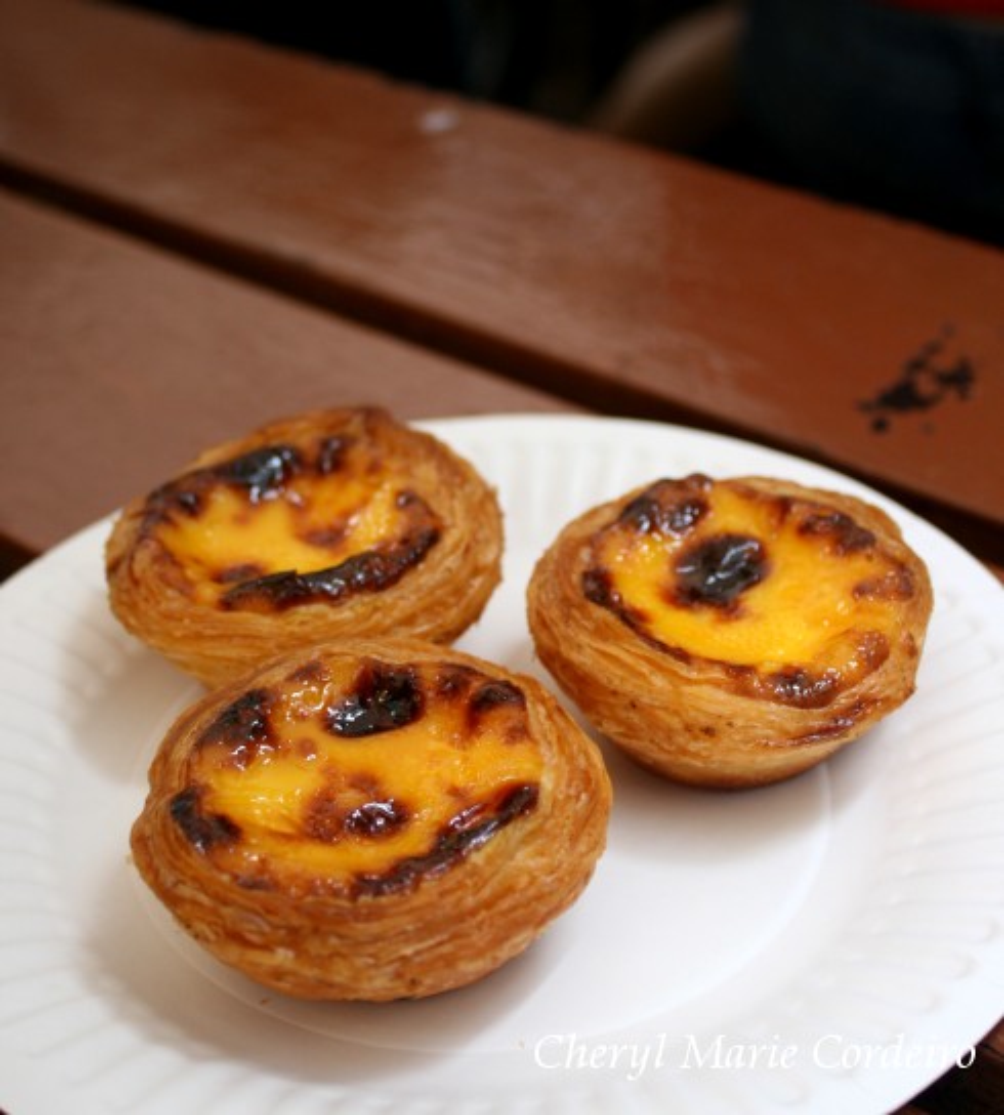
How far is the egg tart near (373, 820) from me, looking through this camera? 0.35 meters.
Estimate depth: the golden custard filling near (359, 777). 0.36 meters.
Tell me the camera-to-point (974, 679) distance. 0.40 meters.
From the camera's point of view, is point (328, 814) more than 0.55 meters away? No.
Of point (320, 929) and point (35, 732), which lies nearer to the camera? Point (320, 929).
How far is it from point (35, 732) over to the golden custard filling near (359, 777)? 0.08 meters.
